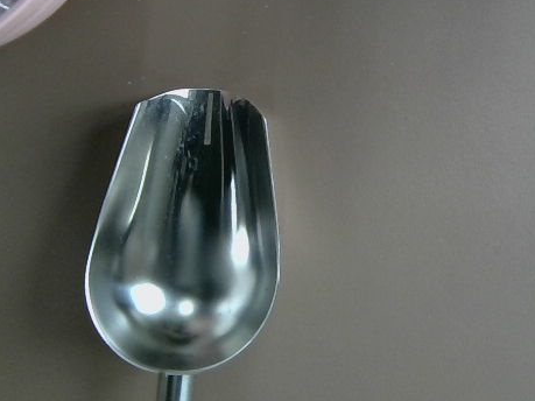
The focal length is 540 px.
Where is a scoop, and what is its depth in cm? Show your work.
Location: (182, 278)
Edges: (156, 371), (228, 98)
Apparent size = √((228 − 156)² + (371 − 98)²) = 282 px
Real size ≈ 14.9 cm
Distance from the camera = focal length × real size / apparent size = 540 × 14.9 / 282 = 28.5 cm
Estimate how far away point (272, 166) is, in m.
0.320
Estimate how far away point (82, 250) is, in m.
0.315
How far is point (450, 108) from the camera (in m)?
0.325
